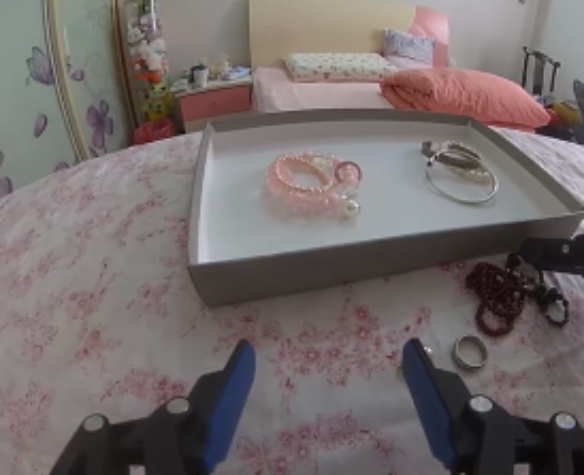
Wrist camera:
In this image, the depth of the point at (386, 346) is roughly 145 millimeters.
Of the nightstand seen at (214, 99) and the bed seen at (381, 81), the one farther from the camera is the nightstand.
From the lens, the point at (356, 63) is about 1622 millimeters away.
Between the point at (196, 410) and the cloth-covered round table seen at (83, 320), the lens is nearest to the point at (196, 410).
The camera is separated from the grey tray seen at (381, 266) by 169 millimeters.
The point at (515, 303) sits 154 millimeters from the camera.
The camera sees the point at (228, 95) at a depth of 1681 millimeters.
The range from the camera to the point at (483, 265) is 179 millimeters.
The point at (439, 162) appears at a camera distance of 274 millimeters.
